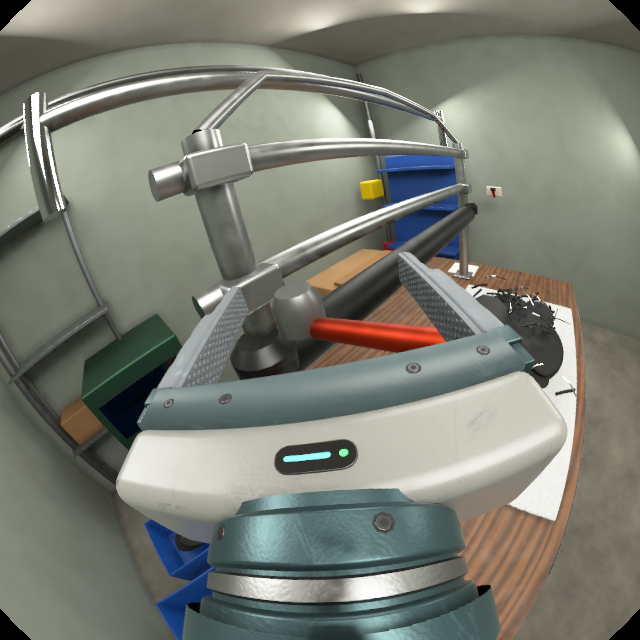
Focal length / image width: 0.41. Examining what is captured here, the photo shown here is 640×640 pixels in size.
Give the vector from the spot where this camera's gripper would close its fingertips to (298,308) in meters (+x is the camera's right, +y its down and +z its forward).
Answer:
(-0.023, 0.018, 0.071)

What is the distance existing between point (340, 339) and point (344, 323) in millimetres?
17

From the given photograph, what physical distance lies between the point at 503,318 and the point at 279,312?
22.1cm

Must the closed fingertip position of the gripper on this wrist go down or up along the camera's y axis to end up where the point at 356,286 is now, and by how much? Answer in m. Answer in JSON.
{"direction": "up", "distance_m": 0.038}

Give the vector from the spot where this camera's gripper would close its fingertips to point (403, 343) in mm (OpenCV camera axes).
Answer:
(67, 49, -5)

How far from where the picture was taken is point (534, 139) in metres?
1.223

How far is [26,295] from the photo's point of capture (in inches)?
27.72

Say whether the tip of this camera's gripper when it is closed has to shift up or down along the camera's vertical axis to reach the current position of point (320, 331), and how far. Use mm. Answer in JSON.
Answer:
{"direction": "down", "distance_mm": 43}

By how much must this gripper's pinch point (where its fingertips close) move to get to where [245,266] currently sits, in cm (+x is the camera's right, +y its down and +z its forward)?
(-10.3, -4.3, 13.7)

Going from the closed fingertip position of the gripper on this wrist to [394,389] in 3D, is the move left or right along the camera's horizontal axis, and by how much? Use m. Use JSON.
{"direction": "right", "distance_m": 0.020}

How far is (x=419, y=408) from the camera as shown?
2.28 inches

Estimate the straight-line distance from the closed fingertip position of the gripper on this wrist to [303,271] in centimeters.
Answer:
191.5

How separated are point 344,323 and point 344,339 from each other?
1.6cm

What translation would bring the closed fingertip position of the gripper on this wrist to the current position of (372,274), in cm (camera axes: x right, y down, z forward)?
(11.5, -6.9, 35.0)

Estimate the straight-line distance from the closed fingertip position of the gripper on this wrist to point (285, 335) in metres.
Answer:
0.113

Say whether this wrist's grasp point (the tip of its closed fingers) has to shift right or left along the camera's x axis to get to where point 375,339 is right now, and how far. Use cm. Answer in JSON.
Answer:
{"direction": "right", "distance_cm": 4.8}

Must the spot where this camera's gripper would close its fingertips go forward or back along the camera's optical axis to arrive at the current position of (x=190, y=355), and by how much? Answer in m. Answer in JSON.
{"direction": "back", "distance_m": 0.082}

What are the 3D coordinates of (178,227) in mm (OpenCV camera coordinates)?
(-822, -538, 1290)

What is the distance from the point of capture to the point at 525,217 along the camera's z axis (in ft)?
5.447

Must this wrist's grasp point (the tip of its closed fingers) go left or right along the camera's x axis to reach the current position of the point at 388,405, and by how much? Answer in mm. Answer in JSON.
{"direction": "right", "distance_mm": 18}
